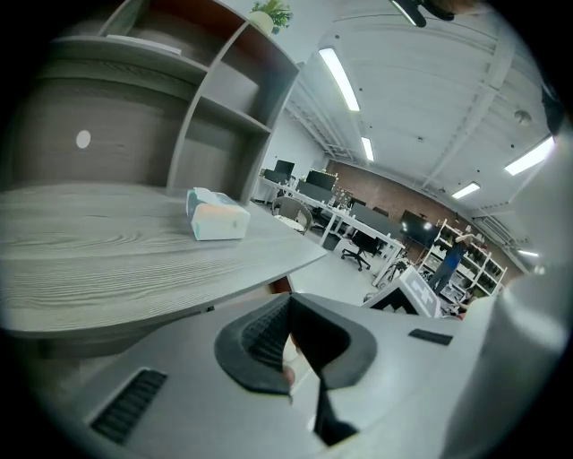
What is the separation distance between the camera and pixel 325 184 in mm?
2331

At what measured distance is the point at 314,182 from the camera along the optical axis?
2.476 meters

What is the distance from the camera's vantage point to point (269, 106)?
15.54 inches

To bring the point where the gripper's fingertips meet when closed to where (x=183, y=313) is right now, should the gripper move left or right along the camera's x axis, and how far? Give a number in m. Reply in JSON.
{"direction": "left", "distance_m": 0.100}

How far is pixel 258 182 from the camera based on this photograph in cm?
348.7

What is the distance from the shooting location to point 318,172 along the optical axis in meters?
2.437

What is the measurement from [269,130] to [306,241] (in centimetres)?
37.3

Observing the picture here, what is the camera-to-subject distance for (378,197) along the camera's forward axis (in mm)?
3961

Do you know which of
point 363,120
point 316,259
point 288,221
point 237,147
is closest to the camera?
point 316,259

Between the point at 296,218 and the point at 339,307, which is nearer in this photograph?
the point at 339,307

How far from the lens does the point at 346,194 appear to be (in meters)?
2.287

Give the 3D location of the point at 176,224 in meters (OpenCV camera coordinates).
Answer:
(-0.187, -0.006, 0.195)

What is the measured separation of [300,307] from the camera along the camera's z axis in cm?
8.9

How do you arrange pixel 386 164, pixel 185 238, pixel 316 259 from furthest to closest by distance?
1. pixel 386 164
2. pixel 316 259
3. pixel 185 238

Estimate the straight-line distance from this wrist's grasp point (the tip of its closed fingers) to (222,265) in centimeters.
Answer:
10.4

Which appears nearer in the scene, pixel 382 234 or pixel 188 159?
pixel 188 159

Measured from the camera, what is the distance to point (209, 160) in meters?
0.402

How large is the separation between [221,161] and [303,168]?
4.390 m

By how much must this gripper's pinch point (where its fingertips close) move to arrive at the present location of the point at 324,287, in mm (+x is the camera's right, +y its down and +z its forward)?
(424, 608, 1298)

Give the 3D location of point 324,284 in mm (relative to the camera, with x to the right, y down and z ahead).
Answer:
(445, 651, 1457)

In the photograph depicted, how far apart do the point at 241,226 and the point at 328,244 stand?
8.004 ft

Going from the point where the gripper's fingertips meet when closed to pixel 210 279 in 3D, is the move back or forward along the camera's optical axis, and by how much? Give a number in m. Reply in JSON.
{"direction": "forward", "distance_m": 0.025}

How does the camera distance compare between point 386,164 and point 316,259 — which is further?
point 386,164

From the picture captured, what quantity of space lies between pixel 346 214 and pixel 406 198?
10.768 ft

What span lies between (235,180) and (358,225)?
1.935 m

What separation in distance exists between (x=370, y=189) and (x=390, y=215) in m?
1.111

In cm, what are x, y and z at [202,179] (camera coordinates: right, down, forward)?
(-29.3, -17.1, 41.7)
